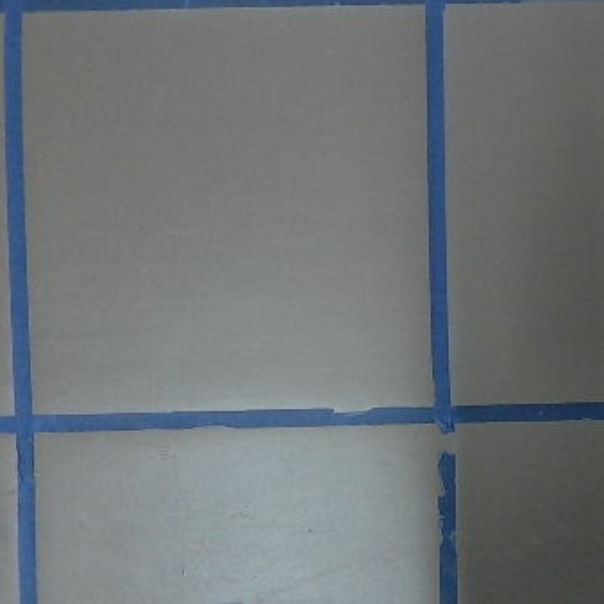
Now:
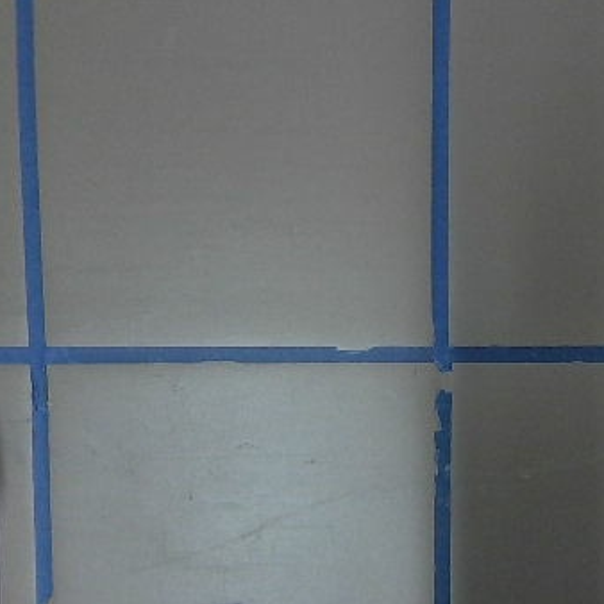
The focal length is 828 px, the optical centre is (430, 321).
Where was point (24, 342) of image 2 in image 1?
[10, 410]
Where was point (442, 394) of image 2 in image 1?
[445, 456]
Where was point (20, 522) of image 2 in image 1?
[5, 601]
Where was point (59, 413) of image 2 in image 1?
[46, 485]
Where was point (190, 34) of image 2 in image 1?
[180, 93]
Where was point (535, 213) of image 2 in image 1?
[537, 265]
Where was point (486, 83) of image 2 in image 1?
[483, 134]
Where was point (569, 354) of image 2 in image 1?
[577, 412]
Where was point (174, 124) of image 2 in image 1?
[164, 183]
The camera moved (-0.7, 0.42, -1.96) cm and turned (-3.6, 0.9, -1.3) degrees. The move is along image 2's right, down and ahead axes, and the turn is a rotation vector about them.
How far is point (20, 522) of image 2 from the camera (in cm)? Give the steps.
Match in image 1: (5, 601)
Lens distortion: small
Without the rotation = (5, 601) rotated by (3.6, -0.9, 1.3) degrees = (-9, 537)
Shift in x = -9 − 20 = -29 px
Pixels from centre = -9 − 430 = -439 px
Depth = (focal length × move right − pixels from centre × move ahead) ÷ shift = (828 × (-0.7) − (-439) × (-1.96)) ÷ (-29) = (-579.6 − 860.44) ÷ (-29) = -1440.04 ÷ (-29) = 49.7 cm
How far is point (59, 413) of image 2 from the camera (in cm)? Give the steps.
Match in image 1: (46, 485)
Lens distortion: small
Without the rotation = (46, 485) rotated by (3.6, -0.9, 1.3) degrees = (31, 424)
Shift in x = 31 − 59 = -28 px
Pixels from centre = 31 − 430 = -399 px
Depth = (focal length × move right − pixels from centre × move ahead) ÷ shift = (828 × (-0.7) − (-399) × (-1.96)) ÷ (-28) = (-579.6 − 782.04) ÷ (-28) = -1361.64 ÷ (-28) = 48.6 cm
